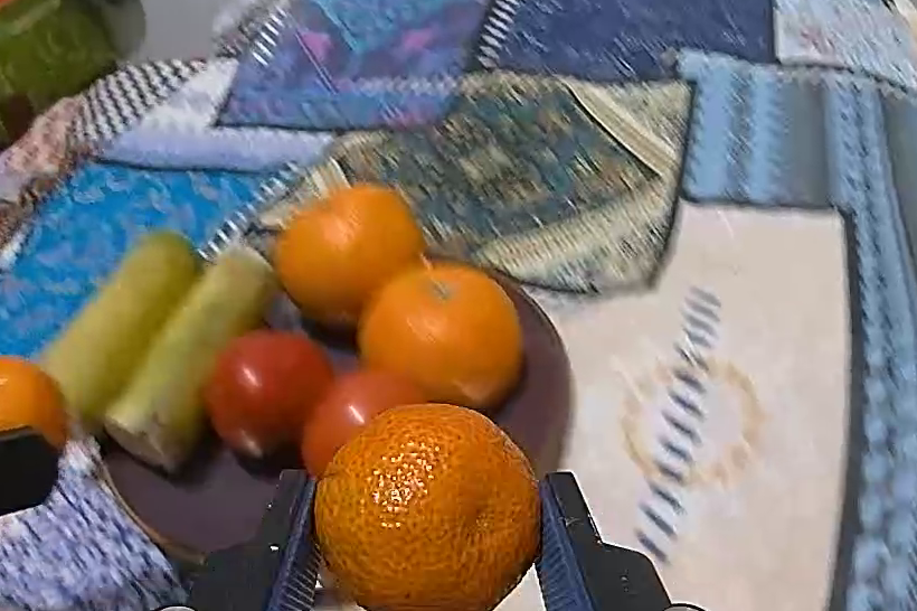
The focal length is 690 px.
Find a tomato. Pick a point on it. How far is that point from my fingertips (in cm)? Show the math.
Where the fingertips would meet: at (426, 518), depth ~ 12.9 cm
Tomato: at (263, 385), depth ~ 24.4 cm
Forward = object depth - fingertip depth = 24.4 - 12.9 = 11.5 cm
Right of the fingertips ~ -5.8 cm
Down from the fingertips ~ -1.6 cm
Total distance = sqrt(forward**2 + right**2 + down**2) = sqrt(11.5**2 + (-5.8)**2 + (-1.6)**2) = 13.0 cm
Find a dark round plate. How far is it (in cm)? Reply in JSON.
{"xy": [195, 511], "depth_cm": 24.2}
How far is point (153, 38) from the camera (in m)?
1.588
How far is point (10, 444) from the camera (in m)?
0.129
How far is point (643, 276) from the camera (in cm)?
32.0
